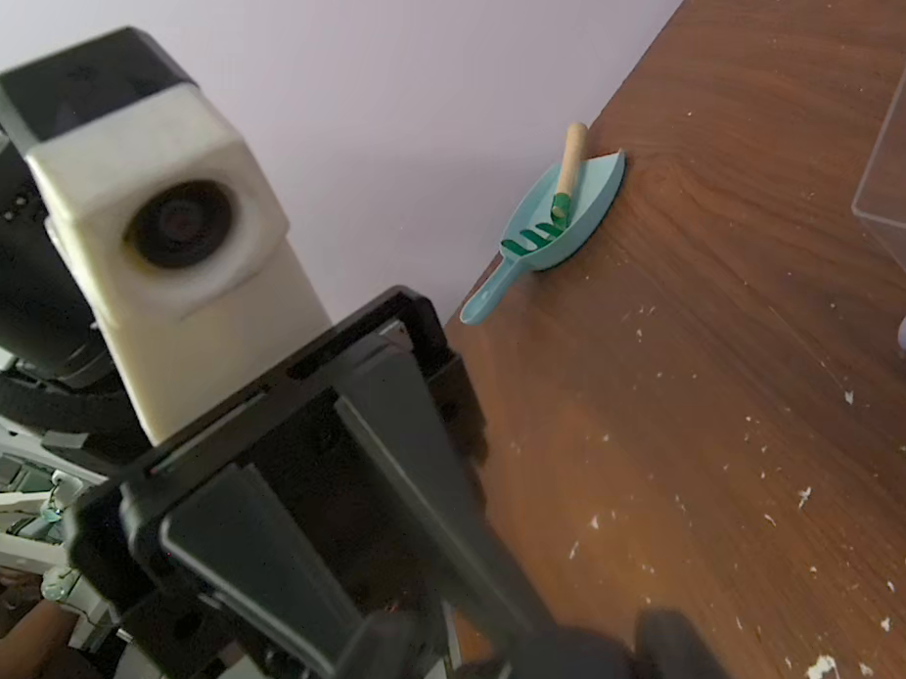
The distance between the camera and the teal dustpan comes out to 25.4 inches.
